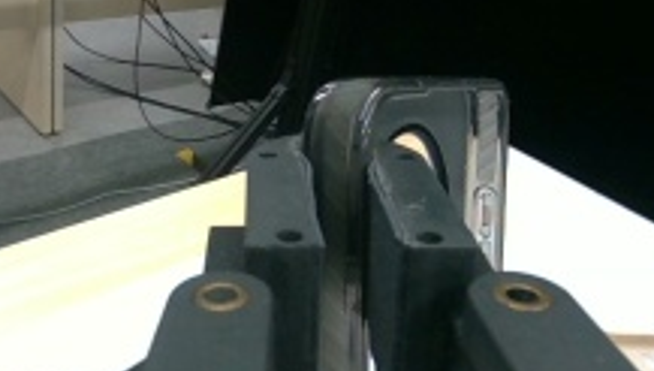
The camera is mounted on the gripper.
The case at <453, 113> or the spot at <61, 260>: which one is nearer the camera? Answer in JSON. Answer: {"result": "case at <453, 113>"}
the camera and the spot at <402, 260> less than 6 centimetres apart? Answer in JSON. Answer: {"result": false}
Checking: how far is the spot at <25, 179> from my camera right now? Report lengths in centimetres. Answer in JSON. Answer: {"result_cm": 158.8}
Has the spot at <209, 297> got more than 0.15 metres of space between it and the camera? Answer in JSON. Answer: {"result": false}
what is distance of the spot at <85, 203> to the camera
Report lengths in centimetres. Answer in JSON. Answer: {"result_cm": 156.3}
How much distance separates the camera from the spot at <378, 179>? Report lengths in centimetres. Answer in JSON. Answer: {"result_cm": 9.3}
